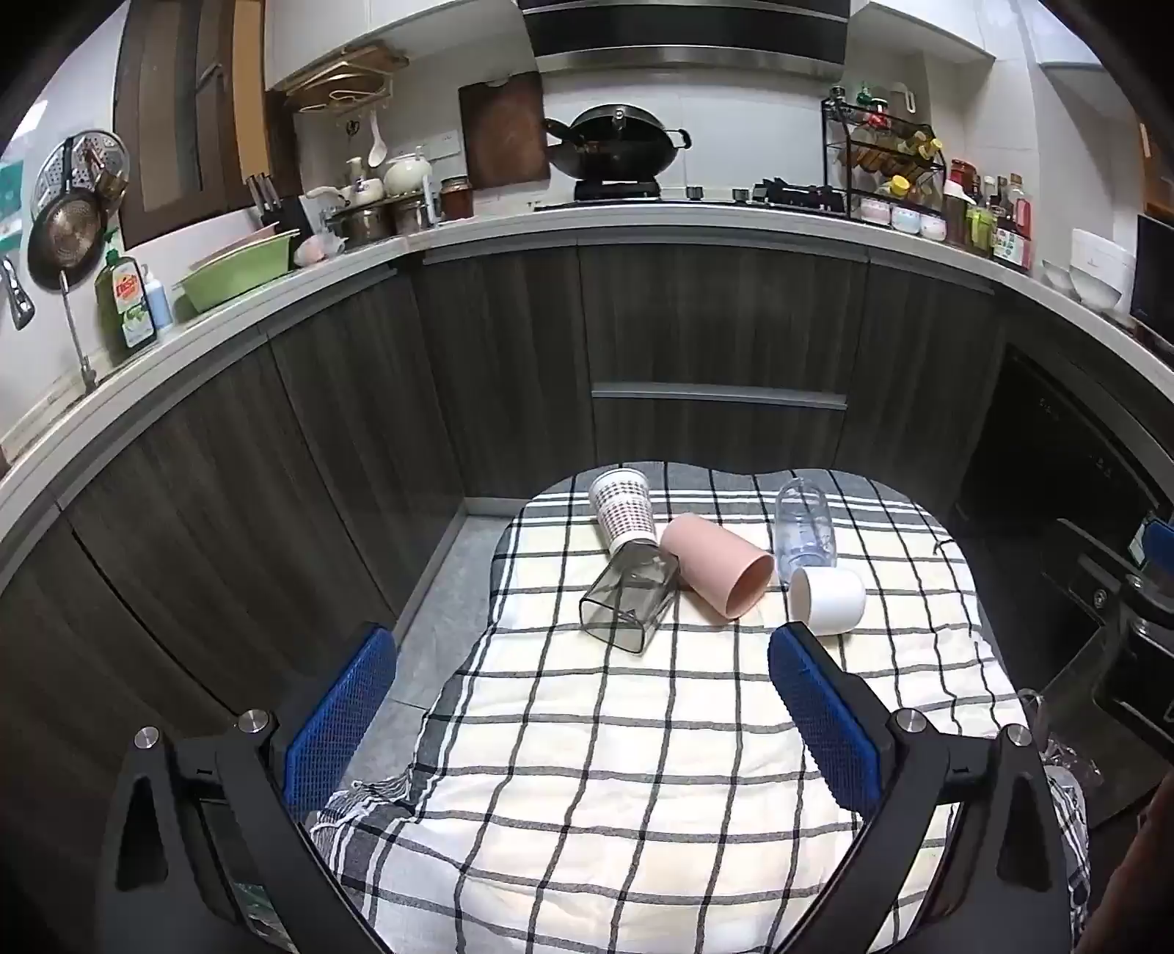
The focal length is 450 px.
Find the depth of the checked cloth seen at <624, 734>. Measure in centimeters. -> Its depth is about 34.3 cm.
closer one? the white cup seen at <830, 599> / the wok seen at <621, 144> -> The white cup, it seems.
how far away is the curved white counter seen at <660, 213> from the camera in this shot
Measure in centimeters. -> Approximately 71.1 cm.
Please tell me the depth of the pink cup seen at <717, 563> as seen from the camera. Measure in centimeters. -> Roughly 40.8 cm from the viewpoint.
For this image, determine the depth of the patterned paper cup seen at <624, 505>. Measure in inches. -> Roughly 19.2 in from the viewpoint.
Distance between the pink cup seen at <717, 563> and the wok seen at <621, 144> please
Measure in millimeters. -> Just about 922 mm.
